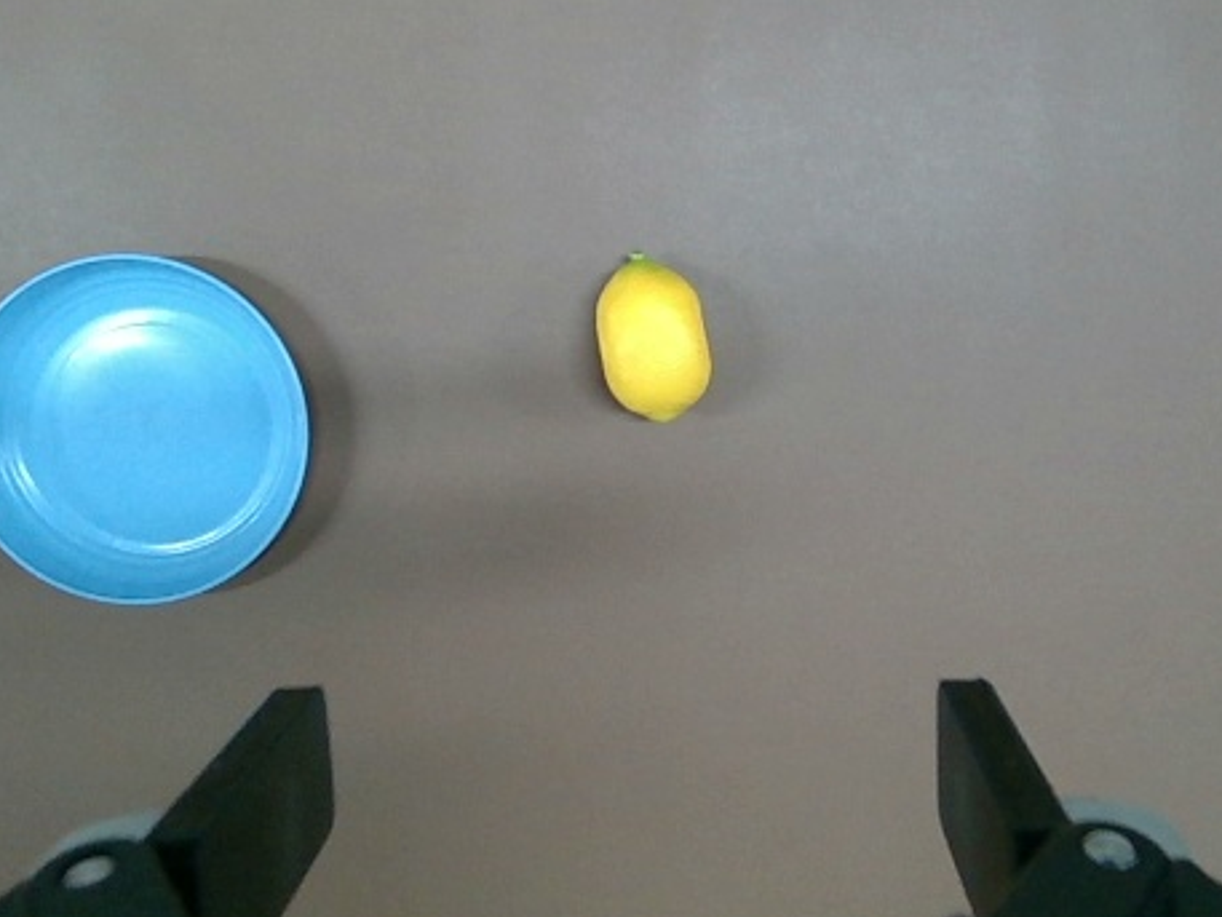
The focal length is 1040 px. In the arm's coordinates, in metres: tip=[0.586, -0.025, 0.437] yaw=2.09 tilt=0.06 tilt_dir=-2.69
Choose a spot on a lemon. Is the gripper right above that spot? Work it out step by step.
Lemon: at (653, 343)
Going straight down, the gripper lands at: (674, 389)
Error right in the image ≈ -0.011 m
Error up in the image ≈ 0.026 m
Image right, in the arm's axes = (cos(yaw), sin(yaw)) = (cos(2.09), sin(2.09)) = (-0.496, 0.868)
Image up, in the arm's axes = (-sin(yaw), cos(yaw)) = (-0.868, -0.496)
Move = error right * image right + error up * image up = -0.011 * (-0.496, 0.868) + 0.026 * (-0.868, -0.496) = (-0.017, -0.022) m
Target = tip + move = (0.586, -0.025) + (-0.017, -0.022) = (0.569, -0.047) m
Distance to move = sqrt((-0.017)^2 + (-0.022)^2) = 0.028 m
Lined up (within 0.02 m)? 0.028 >= 0.02, so no
